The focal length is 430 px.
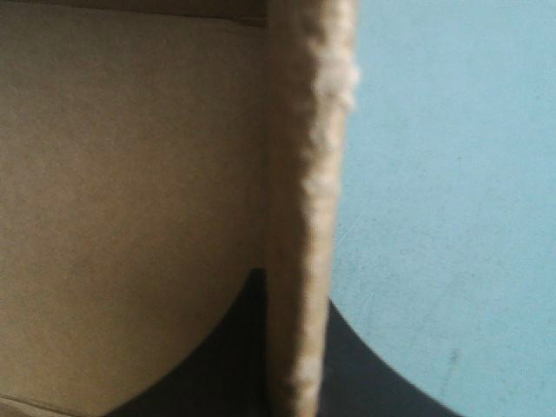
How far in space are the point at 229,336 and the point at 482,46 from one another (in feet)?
1.148

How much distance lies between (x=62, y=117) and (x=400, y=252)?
23.9cm

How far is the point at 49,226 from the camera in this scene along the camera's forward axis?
16.5 centimetres

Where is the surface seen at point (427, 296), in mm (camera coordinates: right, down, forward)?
(108, 77, 308)

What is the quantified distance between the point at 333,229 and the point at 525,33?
231 mm

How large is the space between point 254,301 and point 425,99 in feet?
0.931

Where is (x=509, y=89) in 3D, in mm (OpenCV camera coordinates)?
(185, -79, 345)

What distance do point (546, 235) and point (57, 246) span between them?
327mm

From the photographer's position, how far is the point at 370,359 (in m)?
0.077

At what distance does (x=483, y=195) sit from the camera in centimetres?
32.6

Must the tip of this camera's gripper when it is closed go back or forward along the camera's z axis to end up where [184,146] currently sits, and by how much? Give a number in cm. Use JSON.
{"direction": "forward", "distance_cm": 3.4}

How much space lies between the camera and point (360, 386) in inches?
2.67

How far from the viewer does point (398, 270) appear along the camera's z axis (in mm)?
310

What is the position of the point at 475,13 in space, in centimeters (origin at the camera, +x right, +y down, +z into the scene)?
(16.3, -14.4, 35.6)

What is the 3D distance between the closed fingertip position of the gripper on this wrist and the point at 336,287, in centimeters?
19.1

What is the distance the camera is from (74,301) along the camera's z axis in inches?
6.68

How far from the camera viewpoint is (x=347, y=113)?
0.330 meters

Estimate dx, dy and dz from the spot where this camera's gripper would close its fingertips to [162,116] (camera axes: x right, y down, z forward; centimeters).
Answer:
(-4.2, -5.8, 3.3)

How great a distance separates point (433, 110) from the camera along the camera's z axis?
33.6 cm

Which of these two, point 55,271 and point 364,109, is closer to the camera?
point 55,271

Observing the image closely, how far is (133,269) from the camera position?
16.6 centimetres

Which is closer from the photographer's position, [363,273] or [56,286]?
[56,286]

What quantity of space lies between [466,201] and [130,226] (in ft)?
0.837

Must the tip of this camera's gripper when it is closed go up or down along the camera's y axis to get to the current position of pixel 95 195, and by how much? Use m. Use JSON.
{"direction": "up", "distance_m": 0.030}
